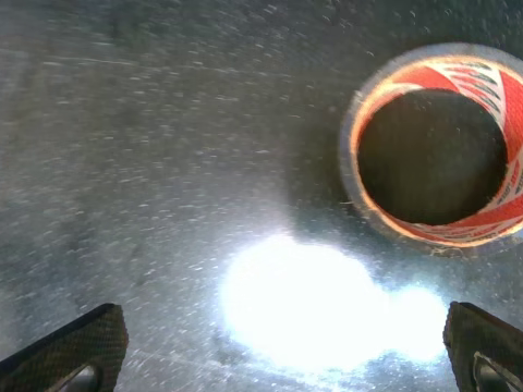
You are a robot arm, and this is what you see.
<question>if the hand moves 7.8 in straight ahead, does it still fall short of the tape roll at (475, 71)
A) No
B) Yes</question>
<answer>A)</answer>
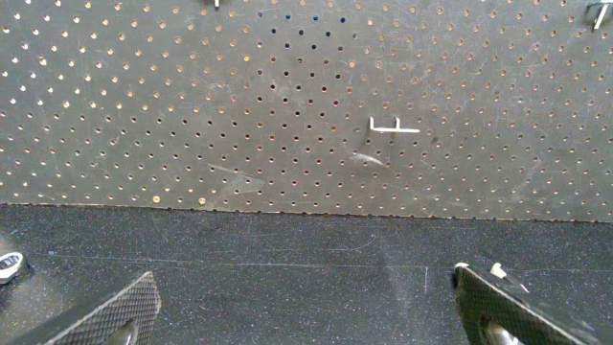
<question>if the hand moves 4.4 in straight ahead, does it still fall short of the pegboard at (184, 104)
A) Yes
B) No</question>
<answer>A)</answer>
